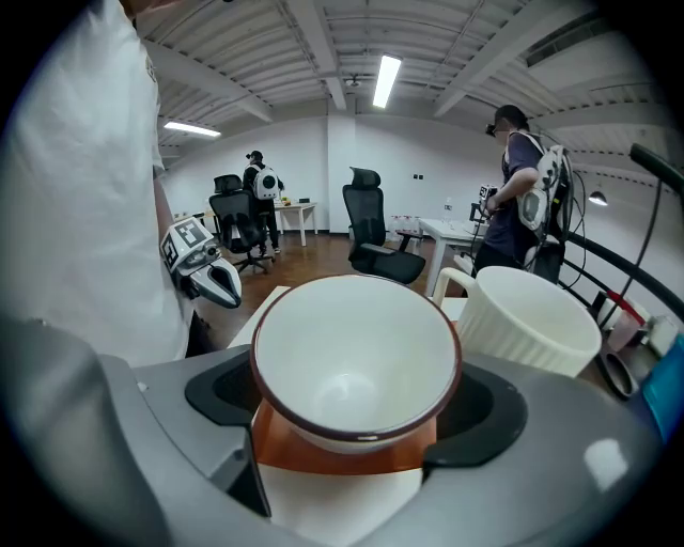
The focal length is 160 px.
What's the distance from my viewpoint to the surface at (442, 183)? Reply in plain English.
Roughly 2.97 m.
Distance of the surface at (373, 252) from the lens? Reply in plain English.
The depth is 1.01 m.
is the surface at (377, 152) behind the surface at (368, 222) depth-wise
yep
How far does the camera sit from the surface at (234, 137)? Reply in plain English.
The depth is 2.91 m.
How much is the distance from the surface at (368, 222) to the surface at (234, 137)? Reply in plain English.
I get 4.46 m.
